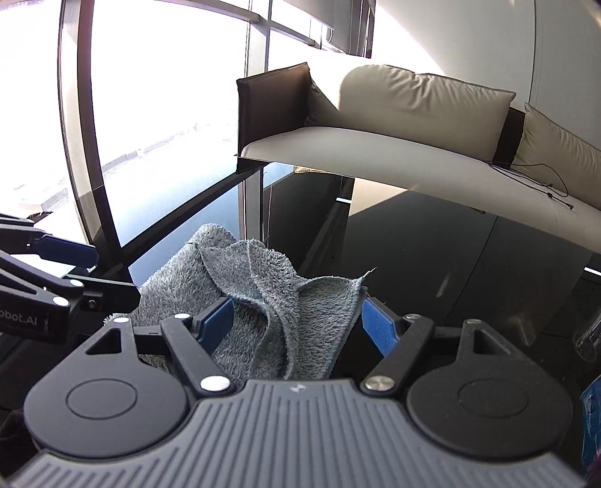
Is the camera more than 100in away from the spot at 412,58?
No.

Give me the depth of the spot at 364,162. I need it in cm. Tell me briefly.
The camera sees the spot at 364,162 at a depth of 74.2cm.

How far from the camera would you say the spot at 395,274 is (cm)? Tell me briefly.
Looking through the camera, the spot at 395,274 is about 25.1cm away.

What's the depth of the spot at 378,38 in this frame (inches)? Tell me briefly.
From the viewpoint of this photo, the spot at 378,38 is 45.4in away.

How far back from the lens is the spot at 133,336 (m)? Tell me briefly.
The spot at 133,336 has a depth from the camera of 0.072m.

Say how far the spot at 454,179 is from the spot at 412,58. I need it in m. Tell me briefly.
From the spot at 454,179 to the spot at 412,58 it is 0.892m.

